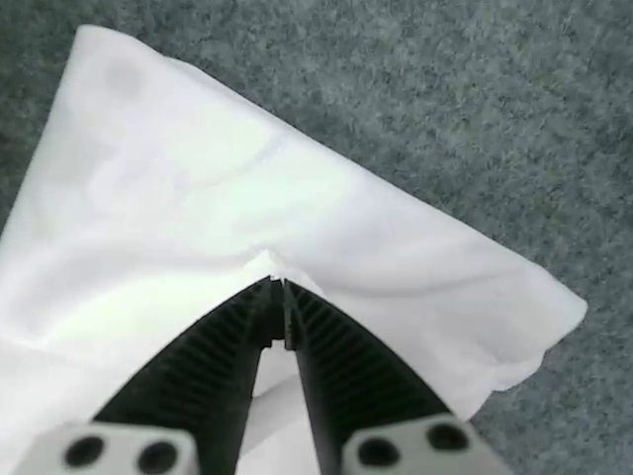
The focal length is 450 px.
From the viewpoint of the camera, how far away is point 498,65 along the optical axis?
150mm

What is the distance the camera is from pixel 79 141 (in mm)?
132

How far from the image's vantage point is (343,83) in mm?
148

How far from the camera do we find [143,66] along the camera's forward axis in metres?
0.132

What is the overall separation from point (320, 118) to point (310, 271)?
5.2 cm

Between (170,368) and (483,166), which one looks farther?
(483,166)

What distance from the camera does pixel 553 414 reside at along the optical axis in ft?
0.628

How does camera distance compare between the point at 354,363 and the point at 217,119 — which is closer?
the point at 354,363

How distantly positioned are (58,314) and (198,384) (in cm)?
7.5

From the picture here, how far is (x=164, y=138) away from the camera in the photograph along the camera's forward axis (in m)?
0.134

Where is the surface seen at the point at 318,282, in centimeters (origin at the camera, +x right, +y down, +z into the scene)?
(0.3, 1.7, 14.8)

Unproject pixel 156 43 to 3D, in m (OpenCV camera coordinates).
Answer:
(-0.048, -0.059, 0.141)

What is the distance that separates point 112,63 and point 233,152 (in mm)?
43

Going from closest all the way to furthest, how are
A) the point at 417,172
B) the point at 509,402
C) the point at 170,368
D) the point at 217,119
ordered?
the point at 170,368 < the point at 217,119 < the point at 417,172 < the point at 509,402

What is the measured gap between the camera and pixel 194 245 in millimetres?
141

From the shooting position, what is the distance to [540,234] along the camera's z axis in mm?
167

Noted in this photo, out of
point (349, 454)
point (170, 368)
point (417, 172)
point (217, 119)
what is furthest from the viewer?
point (417, 172)

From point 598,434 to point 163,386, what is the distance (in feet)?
0.649

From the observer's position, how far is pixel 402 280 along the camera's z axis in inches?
5.93

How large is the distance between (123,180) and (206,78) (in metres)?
0.042

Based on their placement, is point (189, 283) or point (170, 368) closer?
point (170, 368)

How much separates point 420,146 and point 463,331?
65 mm

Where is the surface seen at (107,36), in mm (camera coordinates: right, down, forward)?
(-61, -58, 135)
